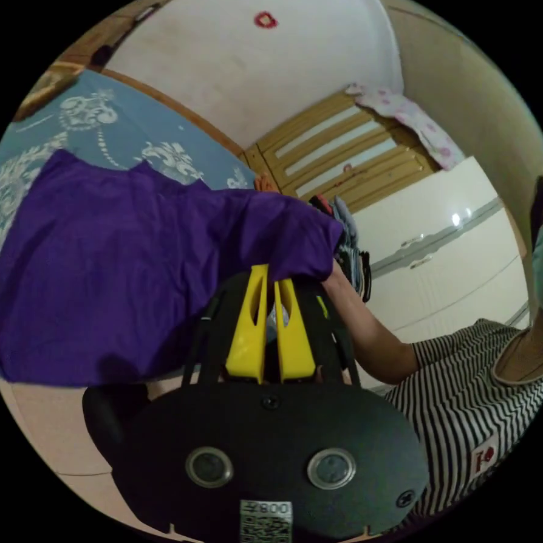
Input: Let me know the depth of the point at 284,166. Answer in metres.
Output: approximately 2.52 m
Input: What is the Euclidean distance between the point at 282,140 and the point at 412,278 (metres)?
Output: approximately 2.97 m
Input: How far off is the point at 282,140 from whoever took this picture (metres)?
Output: approximately 2.54 m
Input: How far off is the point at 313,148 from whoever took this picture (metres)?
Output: approximately 2.26 m
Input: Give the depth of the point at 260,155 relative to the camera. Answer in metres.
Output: approximately 2.76 m
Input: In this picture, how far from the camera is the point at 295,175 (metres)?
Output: approximately 2.43 m
